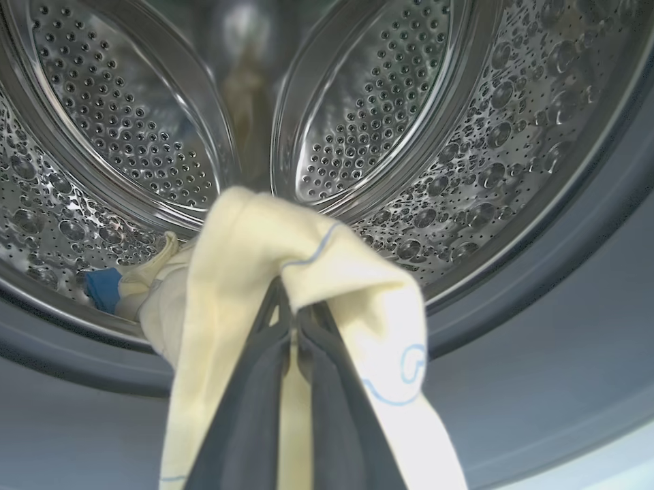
The depth of the spot at (479, 383) is 15.5 centimeters.
Looking through the camera, the spot at (651, 264) is about 12.6 centimeters away.
The vector from the spot at (260, 44) to the spot at (587, 203) has a length of 29.7 centimeters.
The range from the camera to the spot at (511, 456) is 13.4 centimeters.
From the viewpoint of this photo, the spot at (587, 203) is 15.3 centimeters away.
Measured from the camera, the closer of the spot at (462, 324) and the spot at (575, 434) is the spot at (575, 434).
